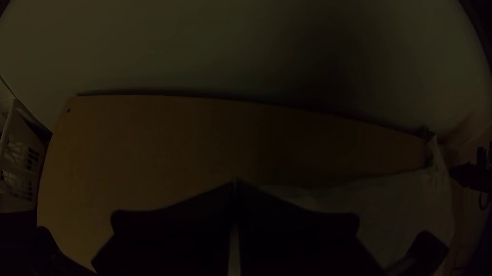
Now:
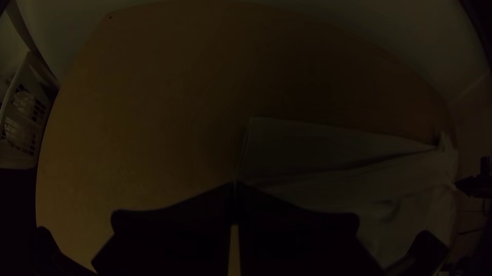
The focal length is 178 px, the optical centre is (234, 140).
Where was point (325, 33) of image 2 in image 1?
[336, 150]
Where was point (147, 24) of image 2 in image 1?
[99, 148]
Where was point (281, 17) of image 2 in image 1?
[276, 132]
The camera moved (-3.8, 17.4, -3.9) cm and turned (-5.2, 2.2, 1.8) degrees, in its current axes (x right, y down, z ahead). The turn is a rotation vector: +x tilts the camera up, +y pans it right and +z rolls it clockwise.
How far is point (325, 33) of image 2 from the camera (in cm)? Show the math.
Same point in image 1: (336, 150)
Lens distortion: too large to triangulate
Estimated depth ~ 23.4 cm
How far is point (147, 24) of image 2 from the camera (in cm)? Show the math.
Same point in image 1: (99, 148)
Lens distortion: too large to triangulate
Estimated depth ~ 20.0 cm
